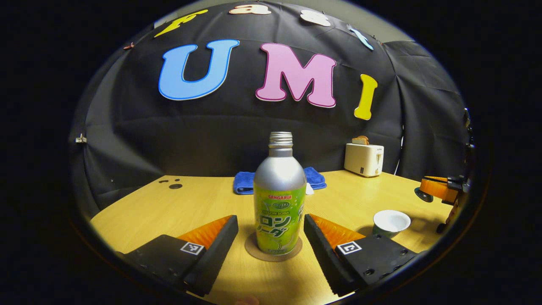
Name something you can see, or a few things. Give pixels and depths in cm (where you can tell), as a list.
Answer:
- round brown coaster (275,257): 14.2 cm
- uncovered white teacup (391,222)

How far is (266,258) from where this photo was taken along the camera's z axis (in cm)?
14.1

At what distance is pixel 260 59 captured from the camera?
0.374 m

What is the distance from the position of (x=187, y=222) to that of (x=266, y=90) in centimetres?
49.0

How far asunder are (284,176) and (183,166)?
493 mm

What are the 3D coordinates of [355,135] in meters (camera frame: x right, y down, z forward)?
(0.412, -0.112, 0.597)

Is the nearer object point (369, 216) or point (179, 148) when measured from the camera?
point (369, 216)

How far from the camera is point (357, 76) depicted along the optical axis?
0.481 m

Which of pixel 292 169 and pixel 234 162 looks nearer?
pixel 292 169

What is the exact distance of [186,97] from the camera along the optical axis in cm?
35.2

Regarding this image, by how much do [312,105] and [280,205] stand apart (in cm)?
47.7

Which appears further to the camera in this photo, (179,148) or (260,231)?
(179,148)

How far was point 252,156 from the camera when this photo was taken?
1.662ft

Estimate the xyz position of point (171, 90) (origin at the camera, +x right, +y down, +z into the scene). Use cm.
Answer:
(-35.8, -26.0, 32.2)

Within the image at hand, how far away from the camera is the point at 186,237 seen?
3.10 inches

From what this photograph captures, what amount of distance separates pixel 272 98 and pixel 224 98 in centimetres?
16.4

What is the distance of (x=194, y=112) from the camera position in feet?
1.280

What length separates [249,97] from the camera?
421 millimetres
